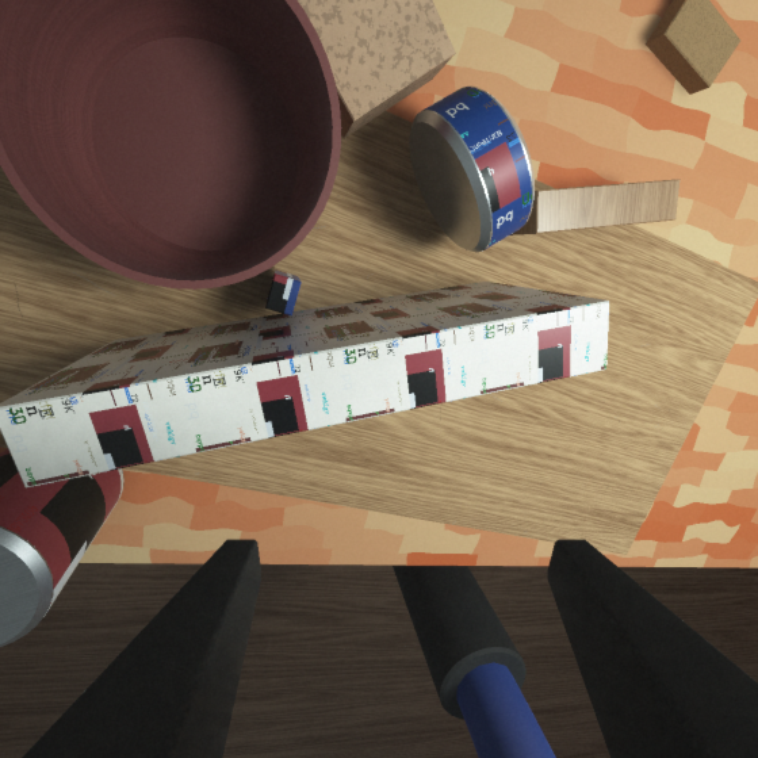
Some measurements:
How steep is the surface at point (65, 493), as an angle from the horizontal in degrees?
90
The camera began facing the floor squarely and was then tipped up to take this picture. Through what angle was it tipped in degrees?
21
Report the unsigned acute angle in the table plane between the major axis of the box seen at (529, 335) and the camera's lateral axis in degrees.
7
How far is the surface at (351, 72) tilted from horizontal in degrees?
0
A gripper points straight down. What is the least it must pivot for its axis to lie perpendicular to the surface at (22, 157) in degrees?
88
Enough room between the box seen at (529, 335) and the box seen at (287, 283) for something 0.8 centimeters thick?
no
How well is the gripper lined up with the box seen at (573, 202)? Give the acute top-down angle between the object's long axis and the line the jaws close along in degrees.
6
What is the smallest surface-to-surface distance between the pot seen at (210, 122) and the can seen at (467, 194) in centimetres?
4.8
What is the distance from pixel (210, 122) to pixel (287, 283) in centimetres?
10.7
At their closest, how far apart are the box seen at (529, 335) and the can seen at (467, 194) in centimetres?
2.4
